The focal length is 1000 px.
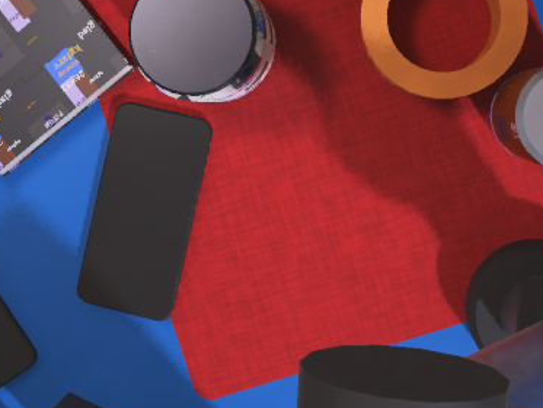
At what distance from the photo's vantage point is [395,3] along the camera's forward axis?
720mm

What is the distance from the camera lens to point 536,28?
713mm

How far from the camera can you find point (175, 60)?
2.024 feet

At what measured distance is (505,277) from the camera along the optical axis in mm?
698

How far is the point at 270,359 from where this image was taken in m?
0.75

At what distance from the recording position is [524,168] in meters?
0.72

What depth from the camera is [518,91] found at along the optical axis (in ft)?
2.01
